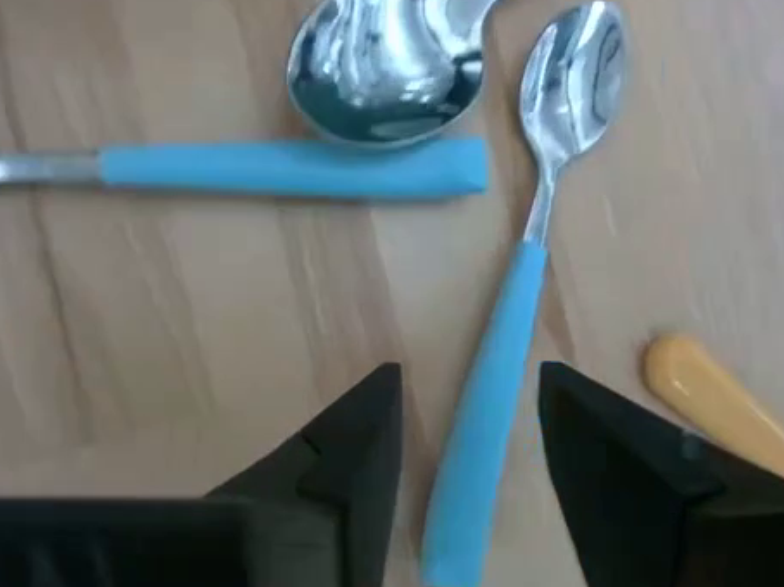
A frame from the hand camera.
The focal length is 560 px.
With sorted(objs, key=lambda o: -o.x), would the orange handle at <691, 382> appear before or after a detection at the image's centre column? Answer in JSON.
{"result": "before"}
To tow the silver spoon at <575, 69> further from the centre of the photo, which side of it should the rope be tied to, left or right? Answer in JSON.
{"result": "right"}
